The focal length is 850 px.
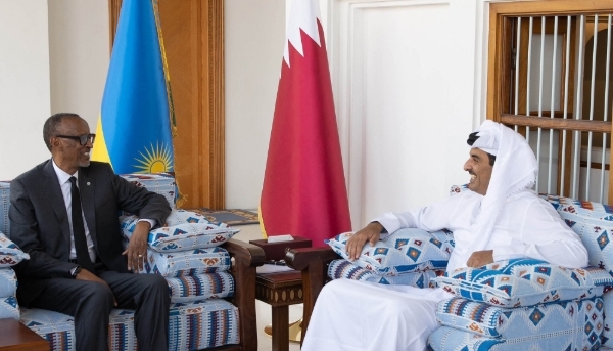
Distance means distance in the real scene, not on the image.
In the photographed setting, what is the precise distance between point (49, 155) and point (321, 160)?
10.5 ft

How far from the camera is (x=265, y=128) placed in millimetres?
8508

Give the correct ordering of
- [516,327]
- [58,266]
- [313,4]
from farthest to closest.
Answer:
1. [313,4]
2. [58,266]
3. [516,327]

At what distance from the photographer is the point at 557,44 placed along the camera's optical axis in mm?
4008

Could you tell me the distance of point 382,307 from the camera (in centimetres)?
309

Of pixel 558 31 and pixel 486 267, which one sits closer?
pixel 486 267

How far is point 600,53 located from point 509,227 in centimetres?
189

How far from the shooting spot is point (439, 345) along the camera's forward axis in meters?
2.92

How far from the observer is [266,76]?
332 inches

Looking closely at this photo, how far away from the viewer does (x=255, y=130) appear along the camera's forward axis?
8.48m

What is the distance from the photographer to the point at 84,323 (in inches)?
129

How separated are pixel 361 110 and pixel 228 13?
3.67 meters

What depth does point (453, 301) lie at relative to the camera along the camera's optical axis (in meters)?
2.89

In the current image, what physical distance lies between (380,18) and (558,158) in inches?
50.1

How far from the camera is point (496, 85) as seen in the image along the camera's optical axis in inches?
159

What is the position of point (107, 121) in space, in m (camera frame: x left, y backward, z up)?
(1.12, -4.77, 0.30)

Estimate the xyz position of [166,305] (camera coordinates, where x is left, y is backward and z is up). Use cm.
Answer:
(58, -348, -53)

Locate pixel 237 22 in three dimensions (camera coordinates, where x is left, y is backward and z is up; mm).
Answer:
(668, -8211, 1485)

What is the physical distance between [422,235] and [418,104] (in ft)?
3.87

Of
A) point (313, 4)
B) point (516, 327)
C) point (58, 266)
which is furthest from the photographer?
point (313, 4)

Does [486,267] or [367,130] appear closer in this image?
[486,267]

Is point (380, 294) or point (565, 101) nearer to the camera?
point (380, 294)

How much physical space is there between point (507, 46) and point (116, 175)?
192 centimetres
